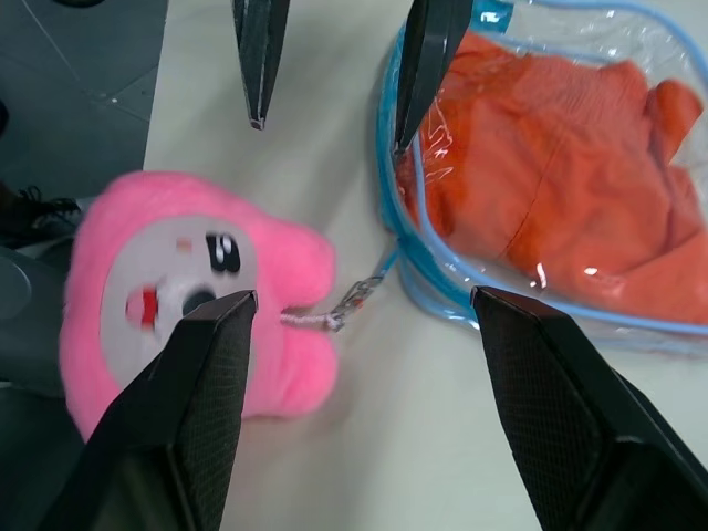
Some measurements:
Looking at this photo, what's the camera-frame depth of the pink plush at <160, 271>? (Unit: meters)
Maybe 0.129 m.
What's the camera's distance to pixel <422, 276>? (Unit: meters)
Roughly 0.206 m from the viewpoint.
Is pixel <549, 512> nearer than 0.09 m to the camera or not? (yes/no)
yes
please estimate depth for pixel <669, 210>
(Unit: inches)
Its depth is about 8.6 in.
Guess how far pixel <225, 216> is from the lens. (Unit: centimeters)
Looks like 14.8 cm.
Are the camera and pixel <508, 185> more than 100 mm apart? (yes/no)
yes
